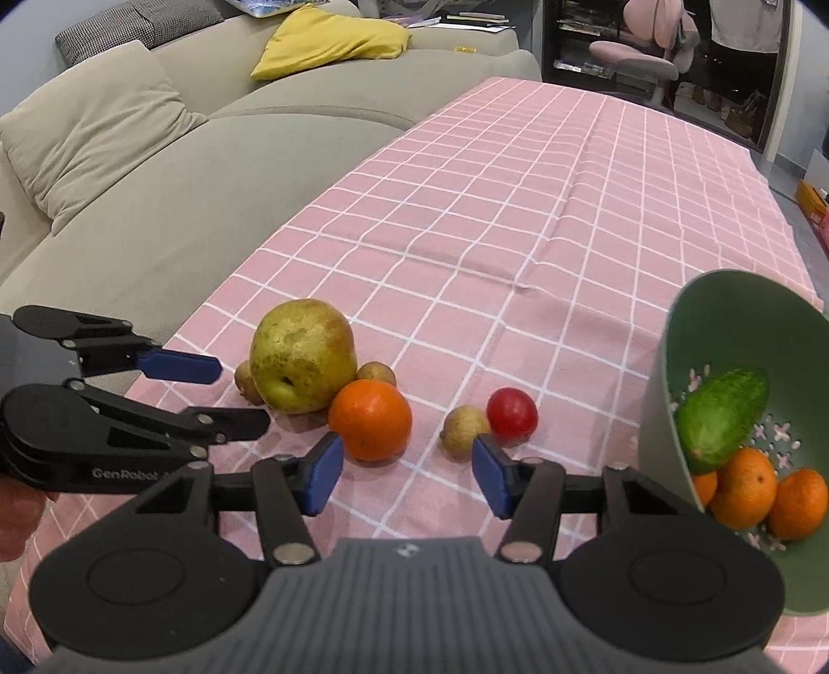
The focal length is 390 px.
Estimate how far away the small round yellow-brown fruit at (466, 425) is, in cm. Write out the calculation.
Actual span ≈ 2.8 cm
Edge pixels: (446, 451), (480, 409)
Span in pixels = √((480 - 446)² + (451 - 409)²) = 54 px
Depth = focal length · actual span / span in pixels = 390 · 2.8 / 54 = 20.2 cm
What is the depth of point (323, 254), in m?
0.329
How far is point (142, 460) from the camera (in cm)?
11.2
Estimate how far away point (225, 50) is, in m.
0.789
